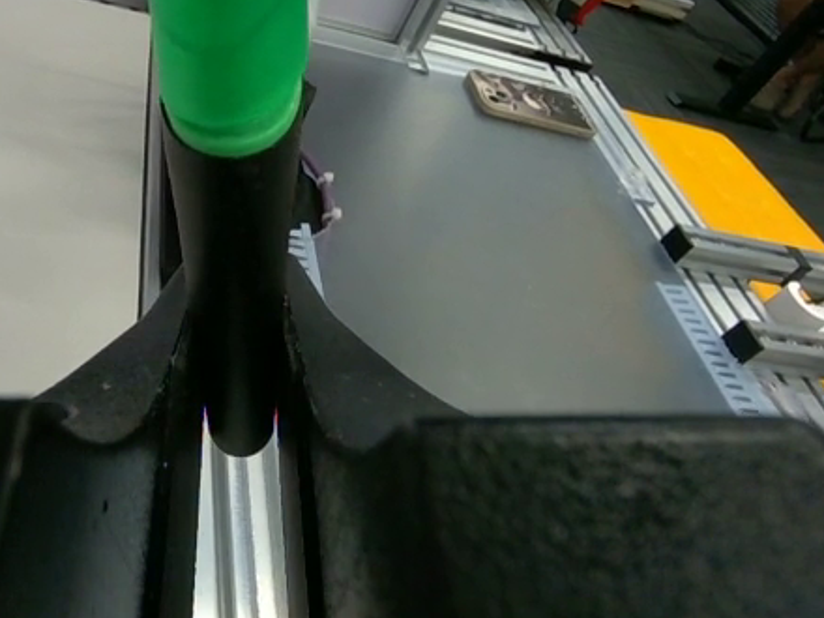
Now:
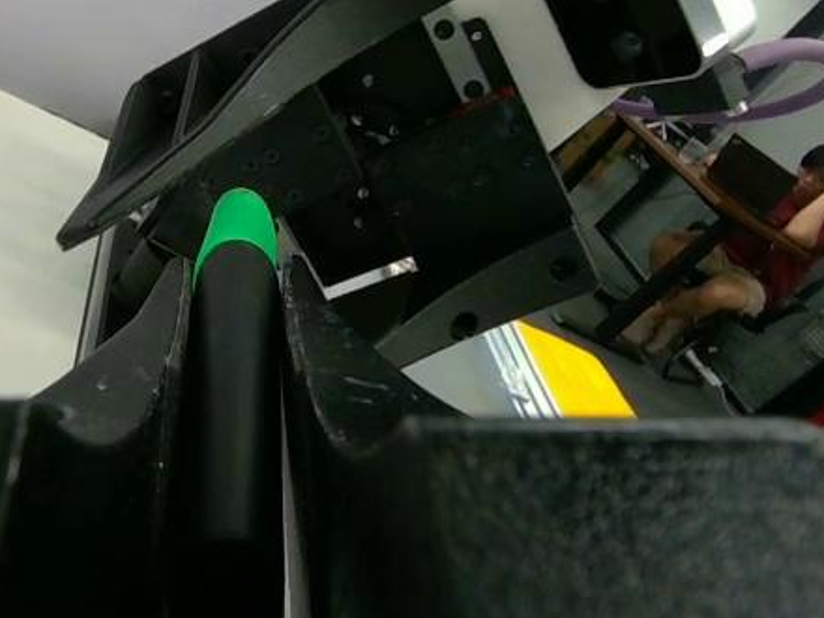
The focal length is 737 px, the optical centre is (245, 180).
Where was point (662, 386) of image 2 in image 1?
[800, 150]
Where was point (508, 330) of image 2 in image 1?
[618, 125]
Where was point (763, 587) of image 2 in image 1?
on the gripper
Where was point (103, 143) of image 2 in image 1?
[139, 16]
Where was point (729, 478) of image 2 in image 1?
on the gripper
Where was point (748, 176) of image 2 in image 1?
out of view
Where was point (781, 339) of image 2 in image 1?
out of view
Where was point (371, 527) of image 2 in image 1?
on the gripper
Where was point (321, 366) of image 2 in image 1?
on the gripper
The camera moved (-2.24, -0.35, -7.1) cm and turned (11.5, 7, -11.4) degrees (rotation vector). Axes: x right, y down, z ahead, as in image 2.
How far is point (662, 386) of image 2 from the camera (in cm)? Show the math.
Match in image 1: (800, 150)
Lens distortion: too large to triangulate
Depth ≈ 344.2 cm
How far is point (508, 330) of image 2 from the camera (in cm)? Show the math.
Match in image 1: (618, 125)
Lens distortion: small
Without the rotation = (618, 125) rotated by (-11.5, -7, 11.4) degrees = (505, 335)
Shift in y = 335 - 330 = 5 px, too small to triangulate
Depth ≈ 96.9 cm
